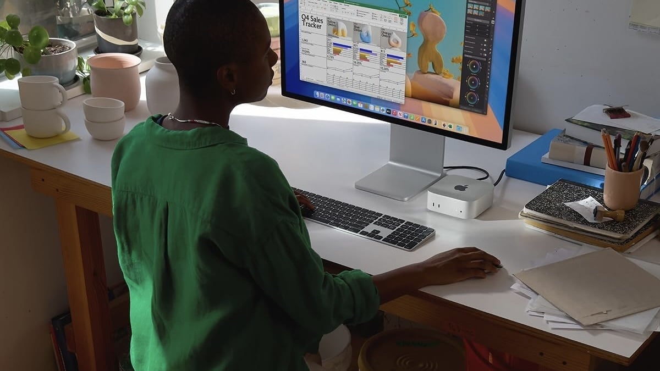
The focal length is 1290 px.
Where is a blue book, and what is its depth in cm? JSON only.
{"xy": [544, 171], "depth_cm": 308.3}
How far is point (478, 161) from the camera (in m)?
3.218
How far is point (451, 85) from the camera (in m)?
2.902
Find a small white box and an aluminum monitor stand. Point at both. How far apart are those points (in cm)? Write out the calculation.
Small white box: at (460, 197), depth ~ 290.8 cm
Aluminum monitor stand: at (407, 164), depth ~ 313.2 cm
Offset in the image plane ~ 13.1 cm
Depth offset = 313.2 - 290.8 = 22.4 cm
Straight-line distance = sqrt(offset in the image plane**2 + depth offset**2) = sqrt(13.1**2 + 22.4**2) = 25.9 cm
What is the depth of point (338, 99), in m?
3.122
